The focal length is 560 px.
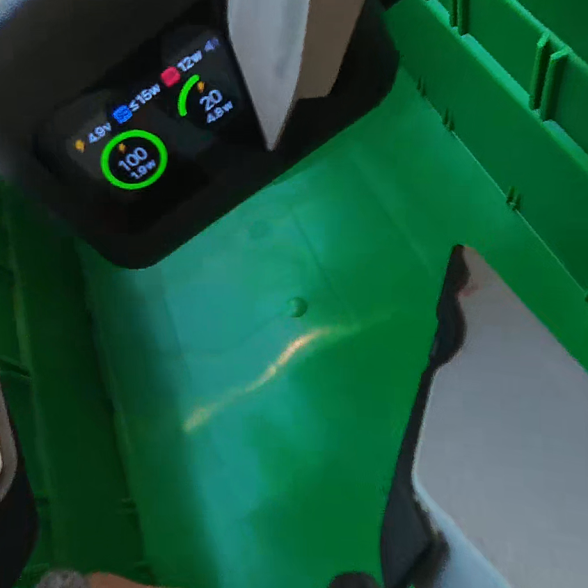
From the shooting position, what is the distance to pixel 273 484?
20.8cm

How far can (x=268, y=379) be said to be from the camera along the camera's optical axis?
0.224 m

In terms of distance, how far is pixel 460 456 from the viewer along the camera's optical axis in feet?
0.261

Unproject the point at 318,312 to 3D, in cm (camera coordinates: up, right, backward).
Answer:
(-0.7, 0.7, -23.1)

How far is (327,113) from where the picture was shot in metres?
0.109

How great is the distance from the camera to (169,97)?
0.094 meters

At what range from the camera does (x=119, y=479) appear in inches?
8.51

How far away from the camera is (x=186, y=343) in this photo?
239 millimetres

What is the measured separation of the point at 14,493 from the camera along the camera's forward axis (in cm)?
6.8

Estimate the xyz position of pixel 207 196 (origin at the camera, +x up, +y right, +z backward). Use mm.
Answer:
(20, -18, -110)

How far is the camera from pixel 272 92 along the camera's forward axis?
0.094 metres

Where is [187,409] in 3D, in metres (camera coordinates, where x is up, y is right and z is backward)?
(-0.047, -0.046, -0.227)
